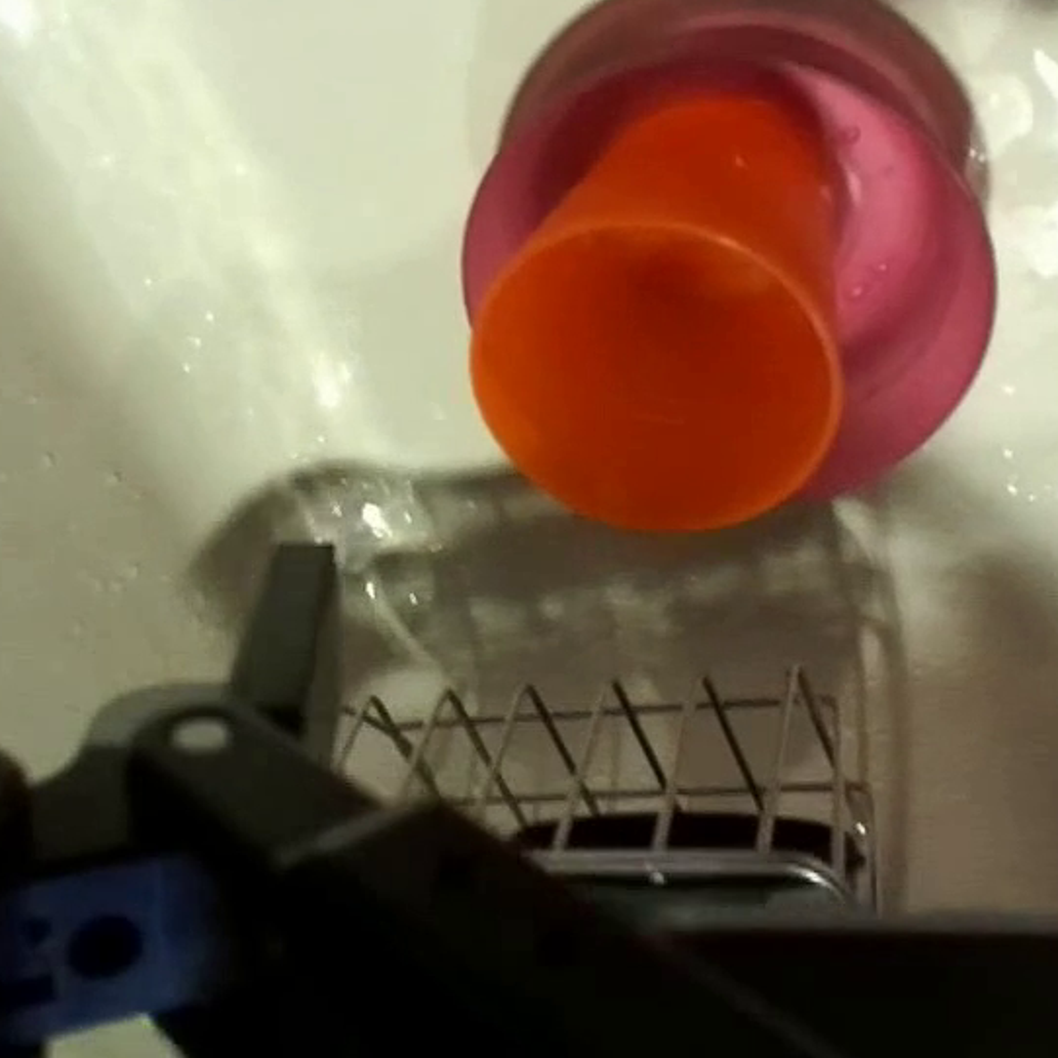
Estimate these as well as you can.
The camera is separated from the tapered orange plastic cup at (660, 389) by 30.0 cm.
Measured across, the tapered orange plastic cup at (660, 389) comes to 7.1 cm.
